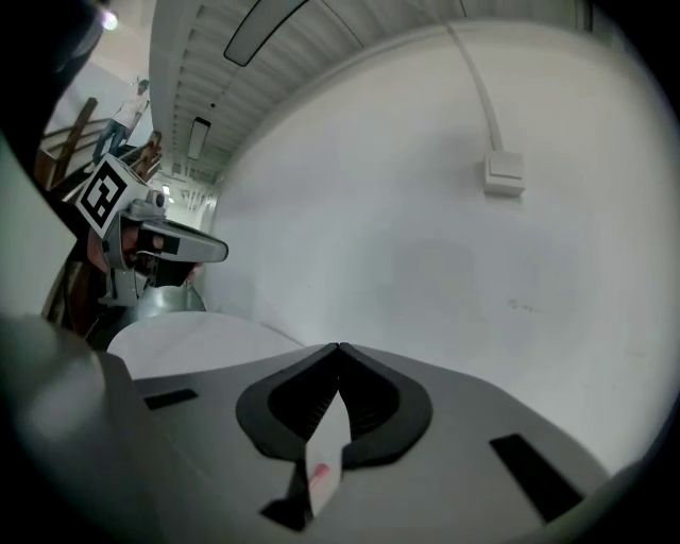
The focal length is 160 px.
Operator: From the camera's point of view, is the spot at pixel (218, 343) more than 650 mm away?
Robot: no
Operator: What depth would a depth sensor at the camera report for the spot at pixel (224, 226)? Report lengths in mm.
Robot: around 1397 mm
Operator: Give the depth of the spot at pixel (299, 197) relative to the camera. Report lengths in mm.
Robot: around 648 mm
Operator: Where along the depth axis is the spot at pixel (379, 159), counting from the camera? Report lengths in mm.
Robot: around 426 mm
